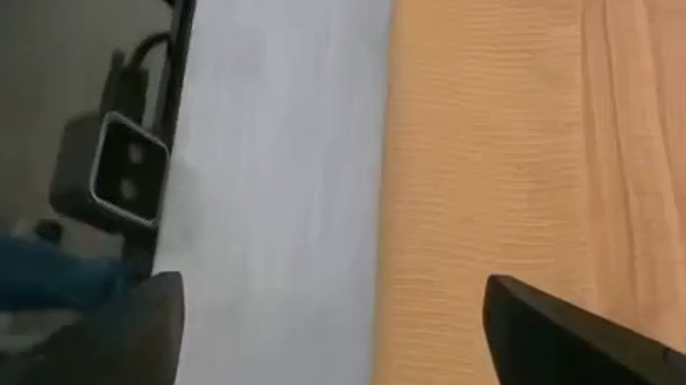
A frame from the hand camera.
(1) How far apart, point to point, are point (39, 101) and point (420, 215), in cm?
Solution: Approximately 172.9 centimetres.
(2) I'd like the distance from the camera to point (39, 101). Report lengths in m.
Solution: Close to 1.605 metres.
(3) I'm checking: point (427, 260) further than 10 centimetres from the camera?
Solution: Yes
